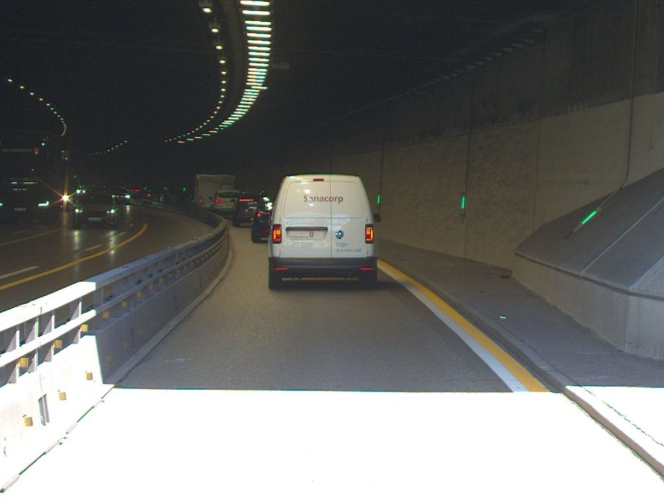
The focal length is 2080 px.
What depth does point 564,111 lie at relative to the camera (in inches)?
1534

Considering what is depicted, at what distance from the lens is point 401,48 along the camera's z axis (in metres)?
49.2

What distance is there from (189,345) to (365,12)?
65.8ft

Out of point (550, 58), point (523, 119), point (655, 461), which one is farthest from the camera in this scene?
point (523, 119)

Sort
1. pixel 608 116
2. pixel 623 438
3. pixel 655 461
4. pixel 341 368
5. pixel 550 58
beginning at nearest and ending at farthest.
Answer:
pixel 655 461 → pixel 623 438 → pixel 341 368 → pixel 608 116 → pixel 550 58

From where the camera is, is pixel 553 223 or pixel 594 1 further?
pixel 553 223

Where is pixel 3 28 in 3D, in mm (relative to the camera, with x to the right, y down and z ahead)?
(-7869, -5247, 49787)

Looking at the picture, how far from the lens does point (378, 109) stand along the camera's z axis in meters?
77.9

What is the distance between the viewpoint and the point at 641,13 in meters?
32.0

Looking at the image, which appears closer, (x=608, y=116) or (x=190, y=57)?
(x=608, y=116)

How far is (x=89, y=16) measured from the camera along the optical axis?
4465 cm

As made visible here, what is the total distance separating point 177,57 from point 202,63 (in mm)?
1980

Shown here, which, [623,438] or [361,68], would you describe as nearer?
[623,438]

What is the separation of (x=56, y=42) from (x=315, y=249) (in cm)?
2428

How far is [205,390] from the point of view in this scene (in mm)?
16036

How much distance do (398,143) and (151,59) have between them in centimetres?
1389

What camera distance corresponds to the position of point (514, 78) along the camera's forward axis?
4553 centimetres

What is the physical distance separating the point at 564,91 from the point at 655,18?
8291 millimetres

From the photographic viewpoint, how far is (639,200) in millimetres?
29215

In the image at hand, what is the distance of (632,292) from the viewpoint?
20882mm

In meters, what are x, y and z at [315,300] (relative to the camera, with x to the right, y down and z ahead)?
(-0.22, 0.72, 29.23)

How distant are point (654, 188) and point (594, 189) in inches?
232

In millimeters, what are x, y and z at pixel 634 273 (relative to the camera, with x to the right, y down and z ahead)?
(3147, 251, 21587)
